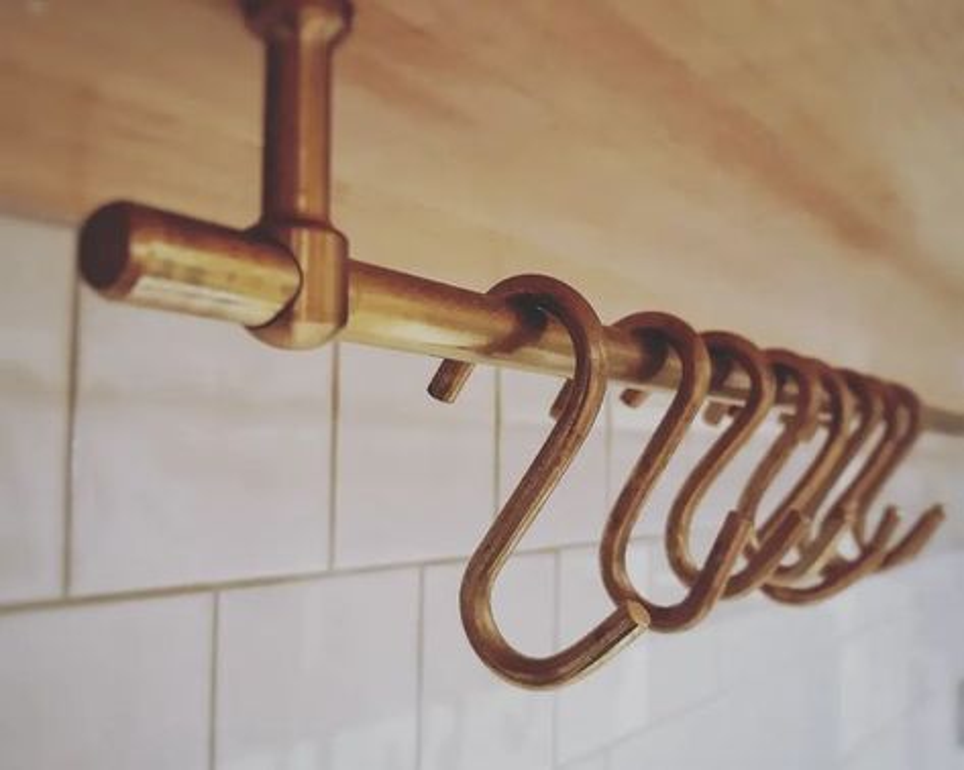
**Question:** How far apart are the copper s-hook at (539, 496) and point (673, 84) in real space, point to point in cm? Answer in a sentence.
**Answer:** I get 9.3 cm.

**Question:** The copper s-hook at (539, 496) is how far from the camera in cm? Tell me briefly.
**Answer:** Approximately 29.4 cm.

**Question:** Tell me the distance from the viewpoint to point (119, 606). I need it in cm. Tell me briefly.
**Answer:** About 36.2 cm.

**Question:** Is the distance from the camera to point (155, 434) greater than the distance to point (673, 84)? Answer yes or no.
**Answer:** yes

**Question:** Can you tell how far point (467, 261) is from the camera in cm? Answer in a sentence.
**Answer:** I'd say 43.0 cm.

